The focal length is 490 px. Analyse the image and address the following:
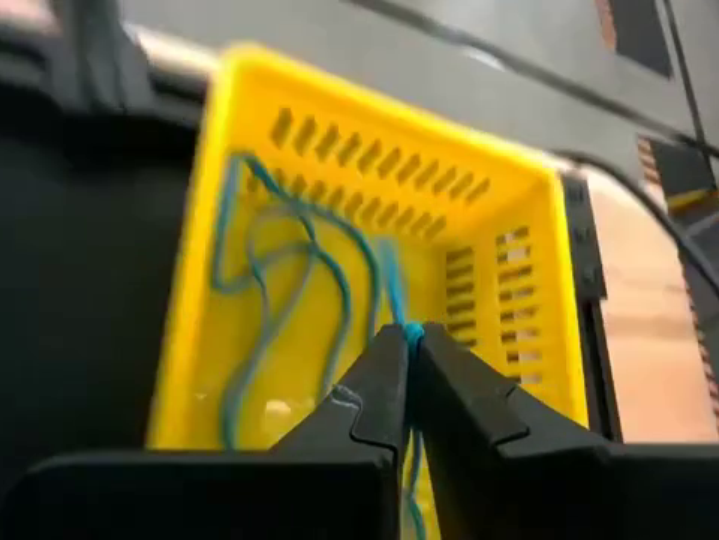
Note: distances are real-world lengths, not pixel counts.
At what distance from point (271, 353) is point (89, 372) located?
5.2cm

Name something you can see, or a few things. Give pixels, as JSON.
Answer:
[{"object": "blue rubber band", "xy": [307, 257]}, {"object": "yellow basket", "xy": [496, 195]}]

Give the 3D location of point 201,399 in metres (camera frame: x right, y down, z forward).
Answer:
(-0.047, 0.039, 0.147)

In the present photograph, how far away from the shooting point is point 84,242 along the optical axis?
0.483 ft

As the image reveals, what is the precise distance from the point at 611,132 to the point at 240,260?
75.74 inches

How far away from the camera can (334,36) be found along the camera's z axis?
4.032 feet

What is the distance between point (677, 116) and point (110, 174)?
8.055 ft

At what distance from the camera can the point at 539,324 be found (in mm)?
147

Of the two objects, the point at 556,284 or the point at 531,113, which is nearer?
the point at 556,284

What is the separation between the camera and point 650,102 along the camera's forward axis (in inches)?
77.46

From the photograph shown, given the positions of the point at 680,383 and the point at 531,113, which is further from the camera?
the point at 531,113

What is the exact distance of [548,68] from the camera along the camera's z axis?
1666mm

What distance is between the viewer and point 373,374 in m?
0.079

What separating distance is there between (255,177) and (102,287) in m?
0.057

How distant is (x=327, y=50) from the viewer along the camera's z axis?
3.952 feet

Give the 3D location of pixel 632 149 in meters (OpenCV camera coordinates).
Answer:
(1.020, -0.449, 1.795)

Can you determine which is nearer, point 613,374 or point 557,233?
point 557,233

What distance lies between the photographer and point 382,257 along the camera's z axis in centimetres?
18.5
